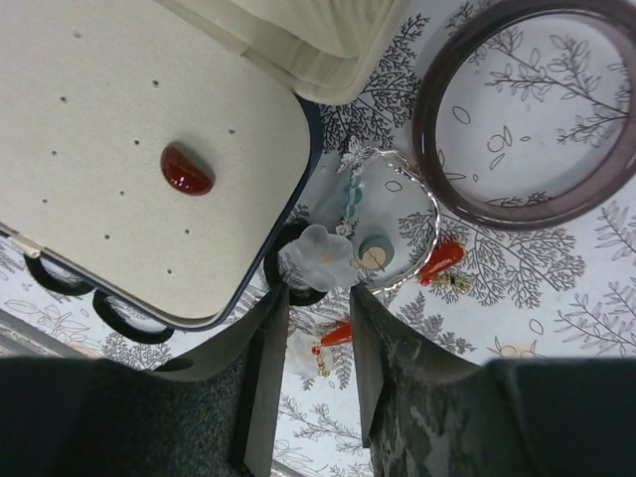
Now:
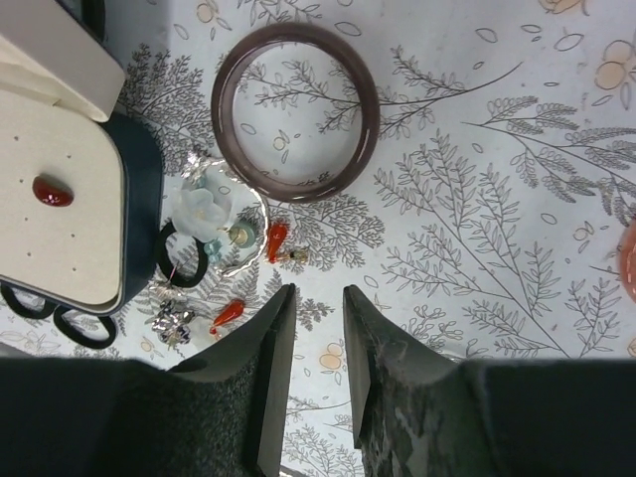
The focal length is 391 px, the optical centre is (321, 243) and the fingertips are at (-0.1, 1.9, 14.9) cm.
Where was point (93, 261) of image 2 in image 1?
[203, 269]
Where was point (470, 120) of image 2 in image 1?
out of view
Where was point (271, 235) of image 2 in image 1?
[436, 252]
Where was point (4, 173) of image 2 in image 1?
[112, 125]
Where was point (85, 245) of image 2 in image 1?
[201, 248]
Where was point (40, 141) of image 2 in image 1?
[194, 98]
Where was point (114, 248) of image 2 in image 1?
[243, 262]
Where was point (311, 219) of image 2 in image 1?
[496, 243]
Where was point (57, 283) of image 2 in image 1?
[133, 280]
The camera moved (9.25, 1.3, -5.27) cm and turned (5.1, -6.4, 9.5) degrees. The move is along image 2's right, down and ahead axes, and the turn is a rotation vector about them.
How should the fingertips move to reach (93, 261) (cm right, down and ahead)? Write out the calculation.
Match in image 1: (203, 269)
Lens distortion: small
With the camera's turn undone = (203, 269) rotated by (-5.1, 6.4, -9.5) degrees = (257, 318)
Disparity in x = 257 - 93 = 164 px
Pixels from centre = 257 - 321 = -64 px
Depth = (focal length * move right - pixels from centre * move ahead) / disparity = (391 * 9.25 - (-64) * (-5.27)) / 164 = (3616.75 - 337.28) / 164 = 3279.47 / 164 = 20.0 cm
Right of the camera ≈ -11.8 cm
Down from the camera ≈ 1.0 cm
Offset = (right, down, depth) - fingertips = (-11.8, 1.0, 20.0) - (-0.1, 1.9, 14.9) = (-11.7, -0.9, 5.1) cm
Between the fingers? no
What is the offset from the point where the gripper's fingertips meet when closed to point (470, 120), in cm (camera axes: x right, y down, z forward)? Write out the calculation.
Match in image 1: out of view, so can't triangulate
Depth ≈ 16.8 cm
Right of the camera = (x - centre x) * depth / focal length = (470 - 321) * 16.8 / 391 = 6.4 cm
Down from the camera = (y - centre y) * depth / focal length = (120 - 243) * 16.8 / 391 = -5.3 cm
Offset = (right, down, depth) - fingertips = (6.4, -5.3, 16.8) - (-0.1, 1.9, 14.9) = (6.5, -7.2, 1.9) cm
Between the fingers? no
